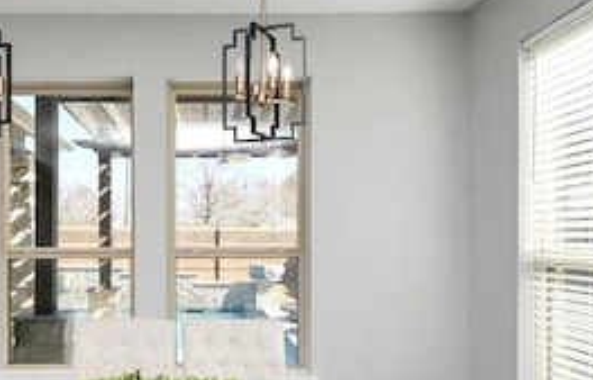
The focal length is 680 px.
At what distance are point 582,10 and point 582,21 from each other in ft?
0.21

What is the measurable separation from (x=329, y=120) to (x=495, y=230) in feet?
3.44

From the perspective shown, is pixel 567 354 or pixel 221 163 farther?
pixel 221 163

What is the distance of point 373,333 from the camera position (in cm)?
382

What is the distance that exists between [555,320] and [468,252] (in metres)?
0.83

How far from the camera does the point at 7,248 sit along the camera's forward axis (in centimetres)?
372

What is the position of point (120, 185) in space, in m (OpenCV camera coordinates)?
(-1.05, -0.02, 3.88)

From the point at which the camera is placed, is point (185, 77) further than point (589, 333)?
Yes

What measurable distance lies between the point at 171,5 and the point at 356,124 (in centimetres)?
120

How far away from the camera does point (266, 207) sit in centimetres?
400

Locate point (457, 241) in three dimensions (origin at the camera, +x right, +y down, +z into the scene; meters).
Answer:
(0.86, 0.30, 3.92)

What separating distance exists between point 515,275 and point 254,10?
75.5 inches

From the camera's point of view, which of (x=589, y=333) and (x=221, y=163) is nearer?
(x=589, y=333)

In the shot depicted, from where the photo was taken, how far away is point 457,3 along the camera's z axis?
3874mm

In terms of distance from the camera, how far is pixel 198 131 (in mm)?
3980

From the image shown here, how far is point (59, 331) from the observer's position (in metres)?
3.75

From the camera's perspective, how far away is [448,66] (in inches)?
157

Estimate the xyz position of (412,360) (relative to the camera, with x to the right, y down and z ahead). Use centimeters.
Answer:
(62, 96, 384)

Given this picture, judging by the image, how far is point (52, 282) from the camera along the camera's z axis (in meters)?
3.77

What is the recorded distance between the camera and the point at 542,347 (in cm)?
322

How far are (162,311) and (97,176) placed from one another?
890mm
